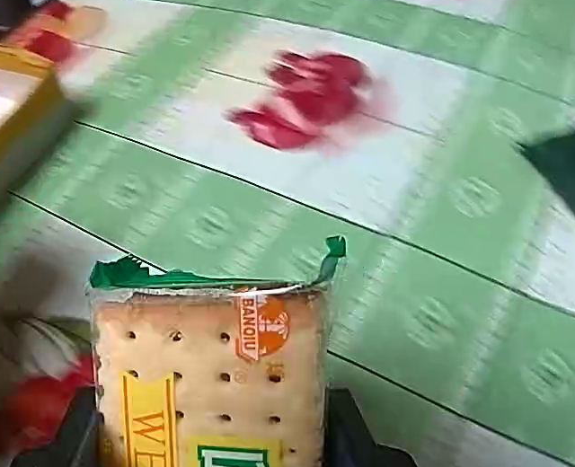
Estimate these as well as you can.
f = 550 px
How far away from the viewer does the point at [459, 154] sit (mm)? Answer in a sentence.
Along the camera's viewing axis, the point at [459, 154] is 253 millimeters out.
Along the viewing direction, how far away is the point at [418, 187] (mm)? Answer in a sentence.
In camera coordinates, the point at [418, 187] has a depth of 242 millimeters.
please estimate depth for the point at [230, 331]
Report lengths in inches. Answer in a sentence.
Measured from the camera, the point at [230, 331] is 3.9 inches away.
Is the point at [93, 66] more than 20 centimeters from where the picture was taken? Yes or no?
yes
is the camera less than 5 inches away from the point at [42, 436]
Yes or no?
no
